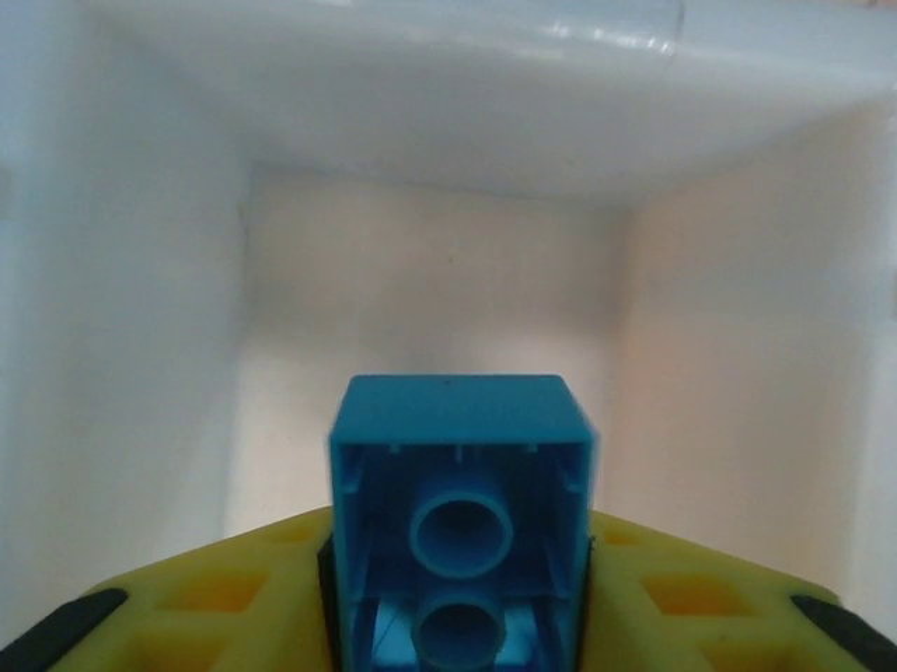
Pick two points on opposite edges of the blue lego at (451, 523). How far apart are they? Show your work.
Real size ≈ 3.2 cm
Endpoints: (332, 523), (589, 523)
Size in the image = 589 − 332 = 257 px
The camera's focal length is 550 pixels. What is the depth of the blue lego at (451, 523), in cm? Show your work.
Distance = focal length × real size / size in the image = 550 × 3.2 / 257 = 6.8 cm
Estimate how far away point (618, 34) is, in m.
0.07
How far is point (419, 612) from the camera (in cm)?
7.1
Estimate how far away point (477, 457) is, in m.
0.07
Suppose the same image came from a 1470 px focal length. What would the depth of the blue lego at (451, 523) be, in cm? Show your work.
Distance = focal length × real size / size in the image = 1470 × 3.2 / 257 = 18.3 cm
